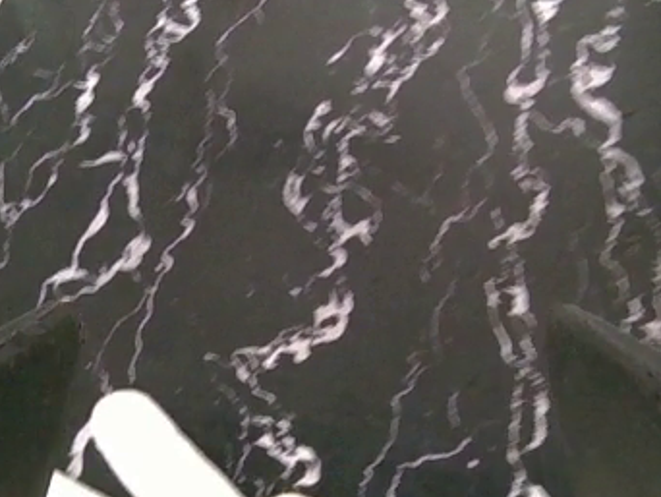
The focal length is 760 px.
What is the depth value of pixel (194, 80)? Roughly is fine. Roughly 0.45 meters.
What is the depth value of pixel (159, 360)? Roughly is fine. Roughly 0.36 meters.
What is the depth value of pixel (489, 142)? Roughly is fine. Roughly 0.43 meters.
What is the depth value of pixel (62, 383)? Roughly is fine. Roughly 0.14 meters.
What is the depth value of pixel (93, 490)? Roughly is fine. Roughly 0.32 meters.
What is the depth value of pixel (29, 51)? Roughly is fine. Roughly 0.46 meters.
